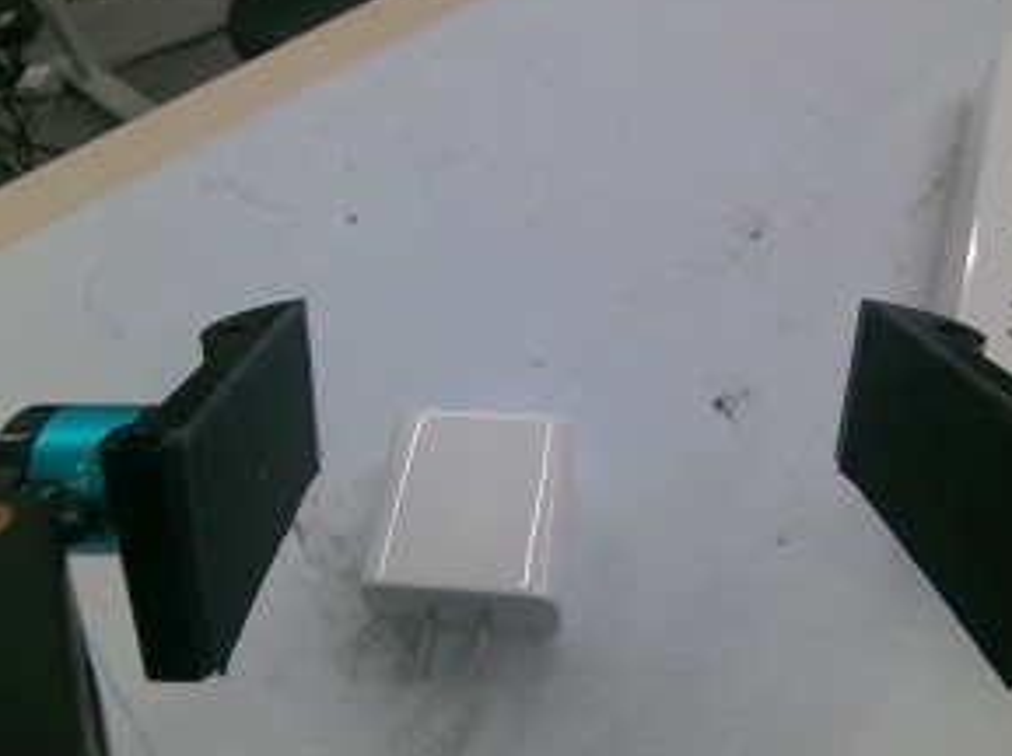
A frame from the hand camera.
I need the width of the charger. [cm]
4
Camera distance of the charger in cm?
18
